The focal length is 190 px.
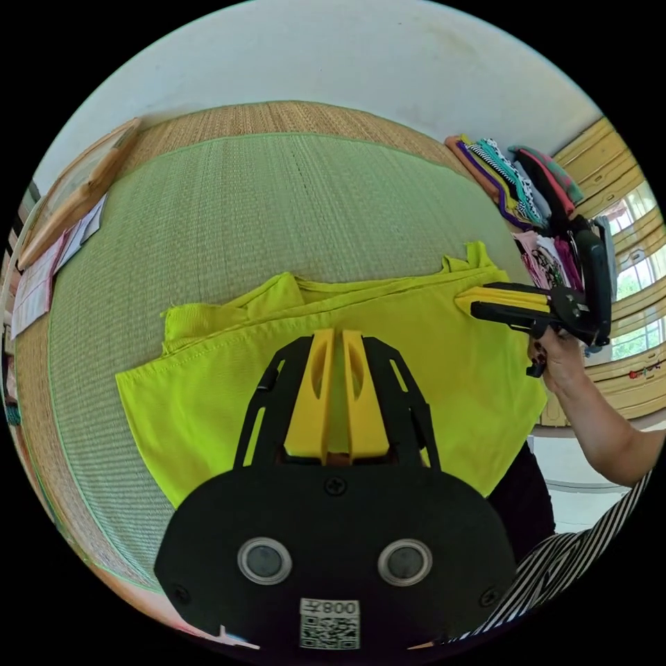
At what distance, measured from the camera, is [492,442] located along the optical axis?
0.723 feet

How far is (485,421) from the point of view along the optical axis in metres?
0.225

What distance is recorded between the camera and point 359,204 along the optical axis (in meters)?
0.259

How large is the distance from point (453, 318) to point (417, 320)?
0.068 metres

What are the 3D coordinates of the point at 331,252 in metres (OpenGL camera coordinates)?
(-0.006, 0.106, -0.224)

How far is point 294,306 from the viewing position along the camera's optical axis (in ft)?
0.584

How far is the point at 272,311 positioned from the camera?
6.79 inches

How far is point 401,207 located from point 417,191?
0.104 m

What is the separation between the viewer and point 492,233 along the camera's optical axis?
0.406 meters

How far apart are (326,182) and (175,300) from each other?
0.276 m

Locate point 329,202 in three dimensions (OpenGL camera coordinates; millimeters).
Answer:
(-10, 199, -243)

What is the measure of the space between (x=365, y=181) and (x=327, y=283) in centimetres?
24.1

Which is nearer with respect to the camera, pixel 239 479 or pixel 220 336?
pixel 239 479

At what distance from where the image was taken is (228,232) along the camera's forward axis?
0.193 meters

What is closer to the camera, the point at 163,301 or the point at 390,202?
the point at 163,301

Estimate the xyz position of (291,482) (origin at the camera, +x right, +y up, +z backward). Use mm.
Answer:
(-13, -42, -47)

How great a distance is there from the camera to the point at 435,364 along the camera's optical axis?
0.734ft

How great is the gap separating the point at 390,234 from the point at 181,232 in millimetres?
292

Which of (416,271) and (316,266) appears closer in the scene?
(316,266)

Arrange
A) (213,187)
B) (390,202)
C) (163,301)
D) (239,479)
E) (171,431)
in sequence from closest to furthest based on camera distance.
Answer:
(239,479) → (171,431) → (163,301) → (213,187) → (390,202)

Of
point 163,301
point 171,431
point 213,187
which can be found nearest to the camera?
point 171,431

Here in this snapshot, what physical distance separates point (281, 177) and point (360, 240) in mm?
166

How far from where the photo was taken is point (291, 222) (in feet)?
0.717
